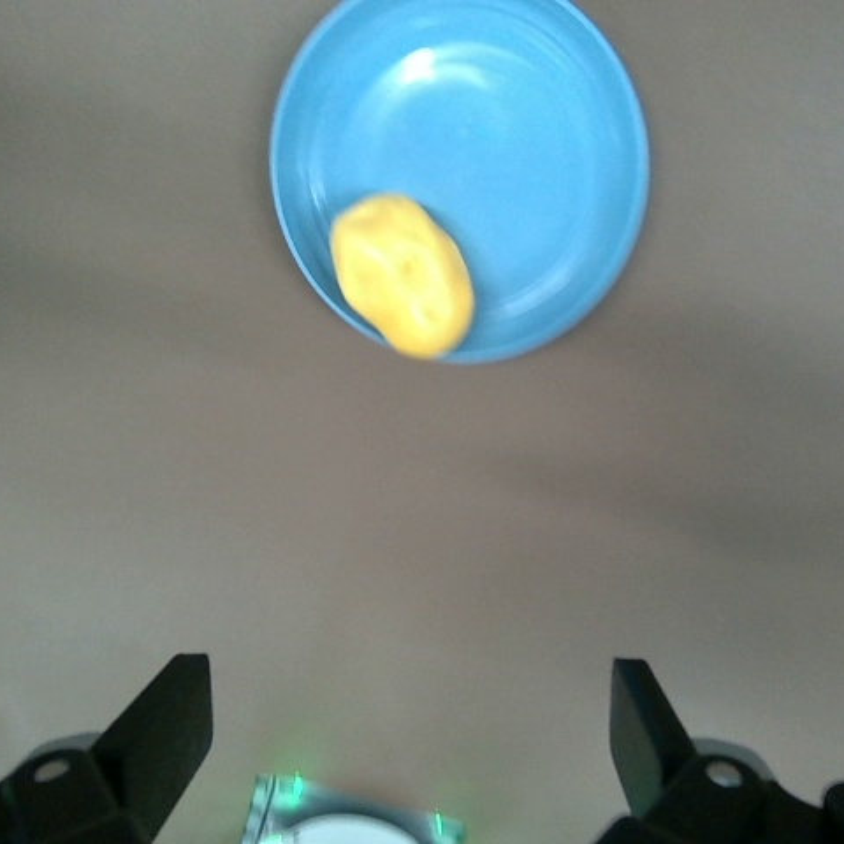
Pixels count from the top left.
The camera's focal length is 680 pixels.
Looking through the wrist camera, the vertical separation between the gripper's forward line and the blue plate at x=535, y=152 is 182 mm up.
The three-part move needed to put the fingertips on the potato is 17 mm left, 115 mm up and 203 mm forward.
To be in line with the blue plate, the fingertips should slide 53 mm right.
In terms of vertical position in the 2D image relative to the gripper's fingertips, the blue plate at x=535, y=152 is further up.
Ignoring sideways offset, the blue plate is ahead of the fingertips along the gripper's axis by 225 mm.
